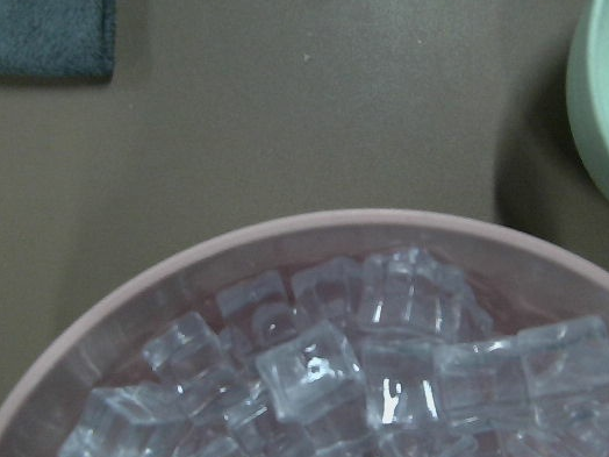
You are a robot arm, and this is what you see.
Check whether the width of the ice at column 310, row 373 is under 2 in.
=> yes
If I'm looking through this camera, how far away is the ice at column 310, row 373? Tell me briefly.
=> The camera is separated from the ice at column 310, row 373 by 15.5 cm.
